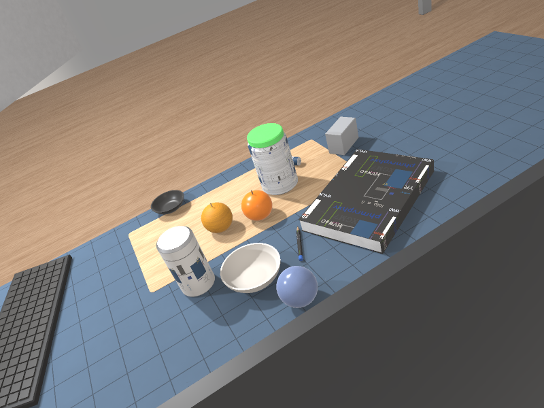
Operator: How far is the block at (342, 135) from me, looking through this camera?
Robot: 978 mm.
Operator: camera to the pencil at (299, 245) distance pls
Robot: 800 mm.
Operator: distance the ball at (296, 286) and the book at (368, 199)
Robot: 255 mm.
